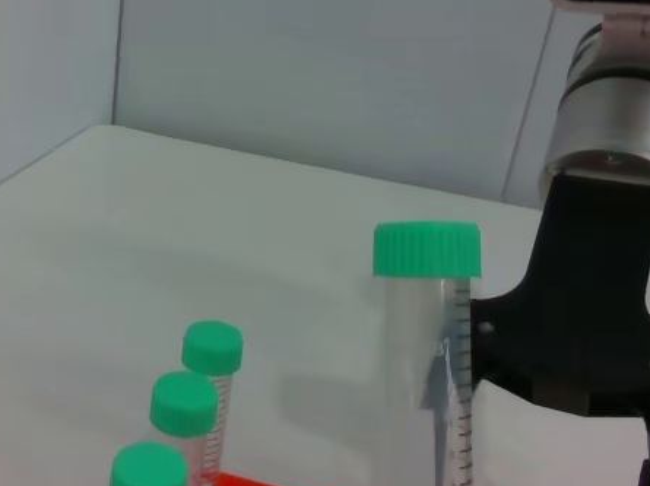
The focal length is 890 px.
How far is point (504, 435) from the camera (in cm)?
47.9
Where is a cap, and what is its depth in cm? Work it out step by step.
Pixel: (213, 343)
Opposite edges: (183, 348), (241, 348)
Size in pixels = 241 - 183 = 58 px
True size: about 2.0 cm
Distance from the camera = focal length * true size / size in pixels = 890 * 2.0 / 58 = 30.7 cm
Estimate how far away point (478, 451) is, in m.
0.463
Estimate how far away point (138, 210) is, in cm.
69.0
